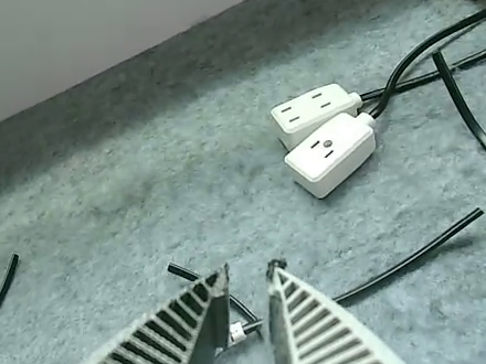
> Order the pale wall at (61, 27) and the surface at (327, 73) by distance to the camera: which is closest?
The surface at (327, 73)
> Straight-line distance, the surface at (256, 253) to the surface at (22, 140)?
About 27.2 centimetres
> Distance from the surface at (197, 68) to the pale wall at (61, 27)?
About 12.6 centimetres
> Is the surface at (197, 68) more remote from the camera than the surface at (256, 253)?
Yes
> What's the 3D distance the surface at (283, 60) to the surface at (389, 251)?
About 19.3 centimetres
